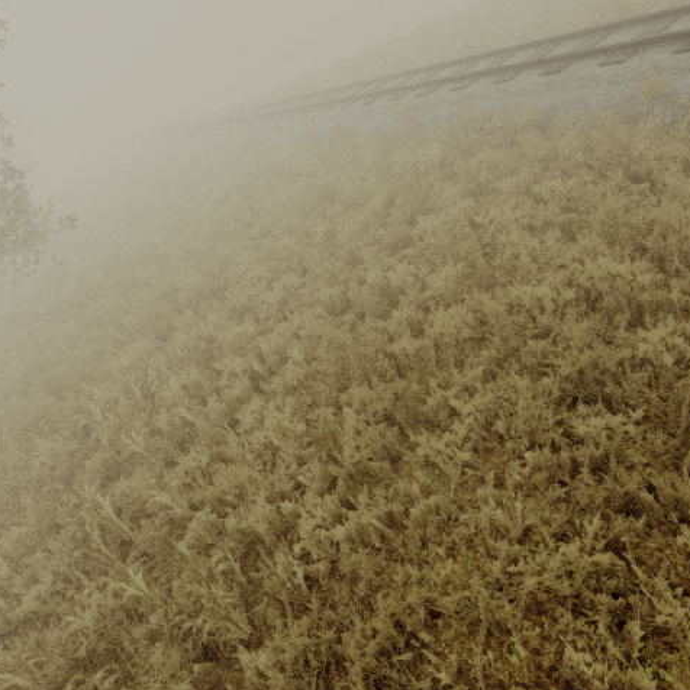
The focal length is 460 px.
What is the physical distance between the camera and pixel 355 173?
10485mm

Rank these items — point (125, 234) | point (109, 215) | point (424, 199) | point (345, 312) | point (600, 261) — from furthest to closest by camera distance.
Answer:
point (109, 215)
point (125, 234)
point (424, 199)
point (345, 312)
point (600, 261)

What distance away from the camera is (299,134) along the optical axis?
50.9 ft

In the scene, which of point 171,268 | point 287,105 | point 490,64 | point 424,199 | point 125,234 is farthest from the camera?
point 287,105

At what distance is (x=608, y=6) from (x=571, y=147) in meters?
8.87

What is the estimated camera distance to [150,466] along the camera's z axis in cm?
540

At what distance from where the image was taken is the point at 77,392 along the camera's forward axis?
7210 mm

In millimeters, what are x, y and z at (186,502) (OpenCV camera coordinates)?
(-1727, 1664, 5089)

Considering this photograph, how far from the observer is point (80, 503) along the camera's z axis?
556 centimetres

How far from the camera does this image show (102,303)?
9.90 meters

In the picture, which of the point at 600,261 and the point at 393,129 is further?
the point at 393,129

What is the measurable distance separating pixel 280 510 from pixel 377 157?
902cm

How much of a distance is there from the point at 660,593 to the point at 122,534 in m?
4.90

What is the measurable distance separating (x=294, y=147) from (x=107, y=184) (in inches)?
635

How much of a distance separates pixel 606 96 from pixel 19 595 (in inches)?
436

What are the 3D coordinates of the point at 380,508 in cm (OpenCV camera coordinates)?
(28, 136, 414)

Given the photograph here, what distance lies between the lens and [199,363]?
7361 mm

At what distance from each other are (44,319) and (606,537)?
12.9 m

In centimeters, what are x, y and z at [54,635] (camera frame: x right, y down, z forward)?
(-255, 251, 416)

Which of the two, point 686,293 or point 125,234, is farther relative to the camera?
point 125,234

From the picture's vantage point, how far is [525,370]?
4.90 m

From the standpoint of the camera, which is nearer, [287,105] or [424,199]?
[424,199]

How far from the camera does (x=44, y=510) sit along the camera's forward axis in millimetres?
5591
